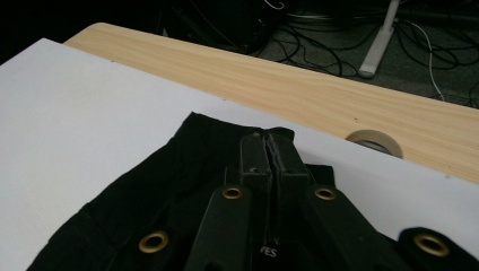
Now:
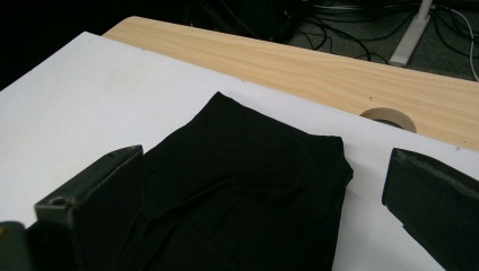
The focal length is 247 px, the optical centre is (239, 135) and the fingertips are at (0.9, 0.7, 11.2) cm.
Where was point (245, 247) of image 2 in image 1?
out of view
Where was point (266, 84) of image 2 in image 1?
[247, 101]
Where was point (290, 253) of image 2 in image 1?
out of view
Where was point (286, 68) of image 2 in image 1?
[268, 85]
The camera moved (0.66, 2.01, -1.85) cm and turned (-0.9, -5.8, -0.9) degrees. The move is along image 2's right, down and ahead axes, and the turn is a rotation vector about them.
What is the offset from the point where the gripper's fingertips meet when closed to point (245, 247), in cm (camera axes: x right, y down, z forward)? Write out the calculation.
Match in image 1: out of view, so can't triangulate
Depth ≈ 15.3 cm
Right of the camera = (x - centre x) × depth / focal length = (245 - 239) × 15.3 / 247 = 0.4 cm
Down from the camera = (y - centre y) × depth / focal length = (247 - 135) × 15.3 / 247 = 6.9 cm
Offset = (right, down, depth) - fingertips = (0.4, 6.9, 15.3) - (0.9, 0.7, 11.2) = (-0.5, 6.2, 4.1) cm
If I closed now, would that point be between the fingertips? no
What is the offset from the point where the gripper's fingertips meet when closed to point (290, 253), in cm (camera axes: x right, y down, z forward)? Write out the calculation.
Match in image 1: out of view, so can't triangulate
Depth ≈ 14.5 cm
Right of the camera = (x - centre x) × depth / focal length = (290 - 239) × 14.5 / 247 = 3.0 cm
Down from the camera = (y - centre y) × depth / focal length = (253 - 135) × 14.5 / 247 = 6.9 cm
Offset = (right, down, depth) - fingertips = (3.0, 6.9, 14.5) - (0.9, 0.7, 11.2) = (2.1, 6.2, 3.3) cm
If I closed now, would that point be between the fingertips? no
